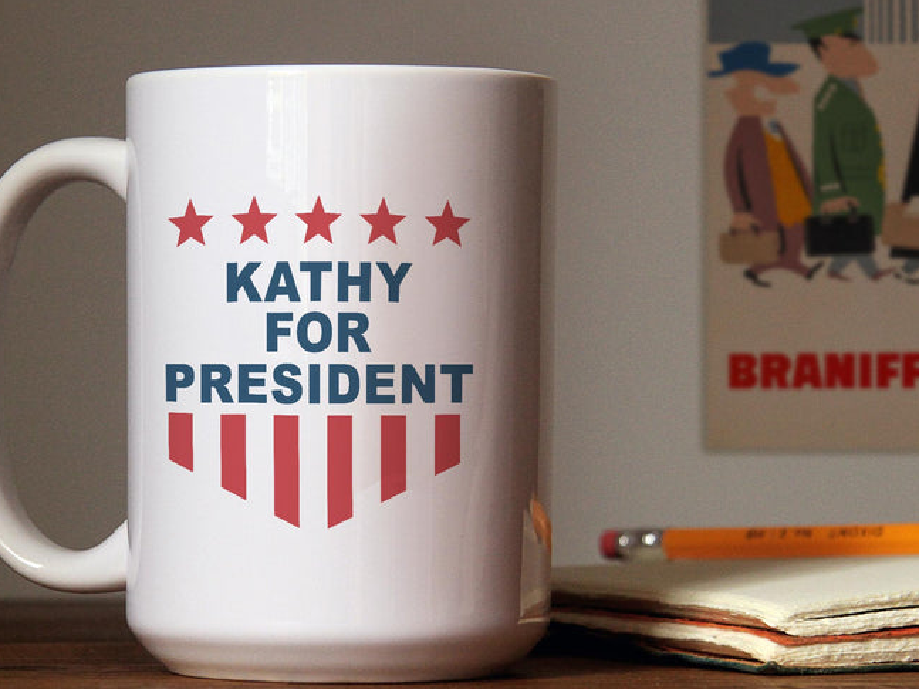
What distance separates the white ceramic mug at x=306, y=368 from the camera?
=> 467 mm
